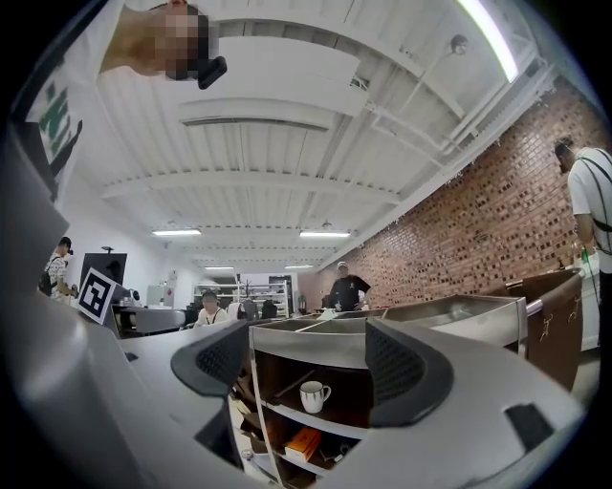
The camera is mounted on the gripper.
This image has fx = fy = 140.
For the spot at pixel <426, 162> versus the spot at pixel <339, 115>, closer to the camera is the spot at pixel <339, 115>.
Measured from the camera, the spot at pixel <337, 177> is 2.2 m away.
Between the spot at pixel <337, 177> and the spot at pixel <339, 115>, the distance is 1.0 m.
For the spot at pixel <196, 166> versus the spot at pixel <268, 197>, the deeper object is the spot at pixel <268, 197>.
